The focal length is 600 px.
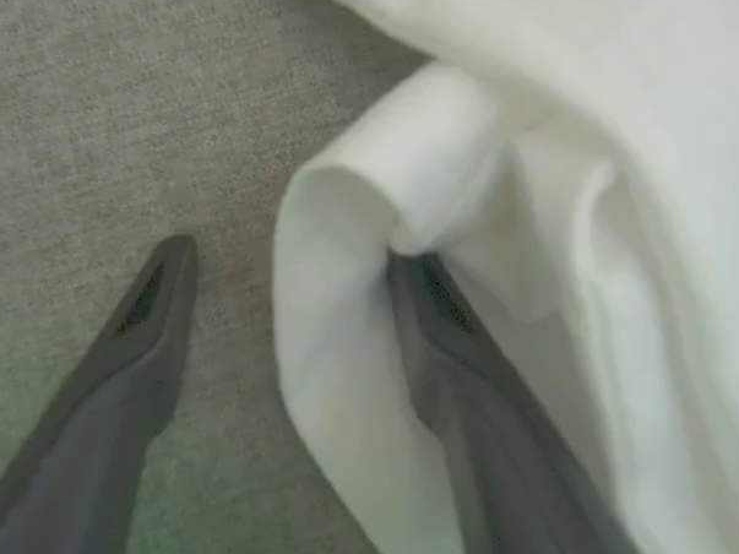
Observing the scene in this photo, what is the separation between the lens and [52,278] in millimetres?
91

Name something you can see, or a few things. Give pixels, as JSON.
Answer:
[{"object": "garment", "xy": [716, 36]}]

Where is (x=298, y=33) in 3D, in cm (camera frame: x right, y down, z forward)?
(-1.2, -4.3, 10.1)

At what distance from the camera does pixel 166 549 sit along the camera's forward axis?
0.092 metres

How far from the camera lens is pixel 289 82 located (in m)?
0.100

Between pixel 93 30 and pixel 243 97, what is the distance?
0.099 feet

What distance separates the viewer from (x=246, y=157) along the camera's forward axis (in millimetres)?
97

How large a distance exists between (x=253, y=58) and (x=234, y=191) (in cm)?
2.4

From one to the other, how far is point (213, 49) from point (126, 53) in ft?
0.051

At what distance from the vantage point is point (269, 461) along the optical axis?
0.095 meters

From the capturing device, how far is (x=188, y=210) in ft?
0.313

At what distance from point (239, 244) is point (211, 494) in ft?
0.127

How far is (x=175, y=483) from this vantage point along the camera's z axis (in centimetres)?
9.2

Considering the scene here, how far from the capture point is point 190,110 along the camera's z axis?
0.097m

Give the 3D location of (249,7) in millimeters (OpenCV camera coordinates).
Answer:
(-21, -48, 101)
